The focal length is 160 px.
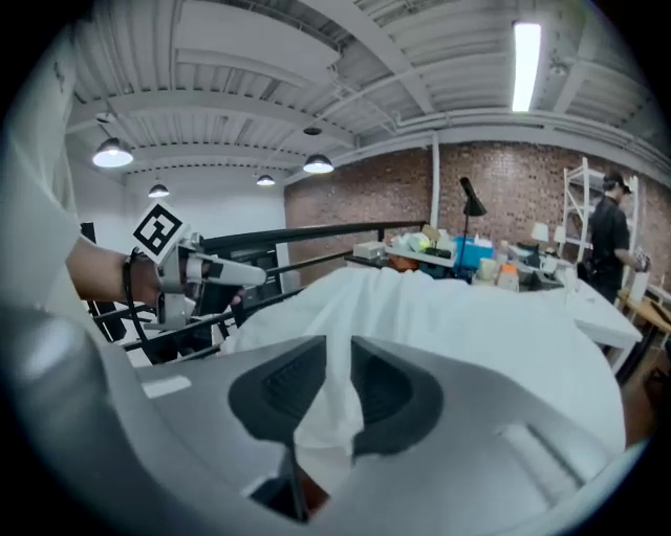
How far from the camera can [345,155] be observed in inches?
131.04

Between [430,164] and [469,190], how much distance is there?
7.953 feet

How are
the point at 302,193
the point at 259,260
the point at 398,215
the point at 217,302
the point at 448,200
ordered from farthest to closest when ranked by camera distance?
1. the point at 259,260
2. the point at 302,193
3. the point at 398,215
4. the point at 448,200
5. the point at 217,302

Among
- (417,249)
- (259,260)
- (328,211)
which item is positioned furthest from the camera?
(259,260)

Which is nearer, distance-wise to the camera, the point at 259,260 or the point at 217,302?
the point at 217,302

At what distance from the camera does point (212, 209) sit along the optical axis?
4277 mm

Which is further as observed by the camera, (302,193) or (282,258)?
(282,258)

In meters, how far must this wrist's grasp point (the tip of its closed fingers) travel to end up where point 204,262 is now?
0.175

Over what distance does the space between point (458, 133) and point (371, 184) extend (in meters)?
1.972

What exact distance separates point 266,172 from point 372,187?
4.354 metres

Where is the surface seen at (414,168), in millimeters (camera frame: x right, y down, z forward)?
(1434, -1731, 2518)

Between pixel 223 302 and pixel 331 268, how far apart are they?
4570 mm

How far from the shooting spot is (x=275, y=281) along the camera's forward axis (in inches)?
248.23

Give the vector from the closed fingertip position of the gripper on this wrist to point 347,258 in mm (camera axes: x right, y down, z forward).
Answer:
(80, -75, 1029)

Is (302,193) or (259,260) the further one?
(259,260)

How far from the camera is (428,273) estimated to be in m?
0.753

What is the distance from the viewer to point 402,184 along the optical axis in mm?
2774

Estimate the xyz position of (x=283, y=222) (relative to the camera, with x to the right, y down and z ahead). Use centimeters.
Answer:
(-224.7, -161.3, 631.0)

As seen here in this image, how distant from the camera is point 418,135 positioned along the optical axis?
2.149m

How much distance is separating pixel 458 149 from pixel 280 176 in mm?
5904

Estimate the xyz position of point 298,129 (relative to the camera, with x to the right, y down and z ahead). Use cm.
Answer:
(-70.2, -236.7, 230.5)

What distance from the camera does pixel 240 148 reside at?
3089 mm

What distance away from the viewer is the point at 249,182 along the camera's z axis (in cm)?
490.8

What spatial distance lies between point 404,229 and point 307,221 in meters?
3.365

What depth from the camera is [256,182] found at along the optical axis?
5.103 metres

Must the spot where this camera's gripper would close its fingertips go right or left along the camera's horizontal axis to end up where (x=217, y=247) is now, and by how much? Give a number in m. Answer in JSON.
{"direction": "left", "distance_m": 0.546}

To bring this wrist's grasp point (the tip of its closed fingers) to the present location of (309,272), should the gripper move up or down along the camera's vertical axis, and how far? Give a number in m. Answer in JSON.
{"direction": "down", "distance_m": 0.378}
